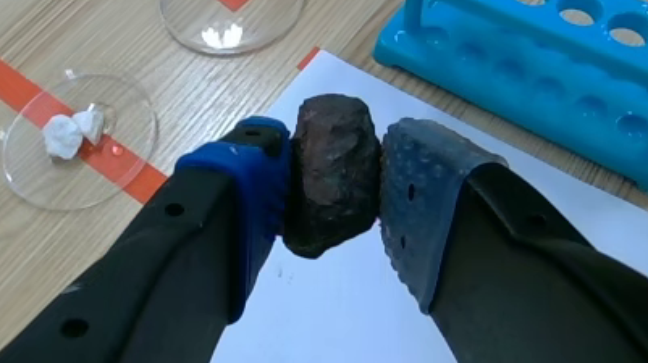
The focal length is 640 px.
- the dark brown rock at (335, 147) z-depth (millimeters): 121
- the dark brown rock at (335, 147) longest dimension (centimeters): 3.1
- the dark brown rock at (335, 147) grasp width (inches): 0.7
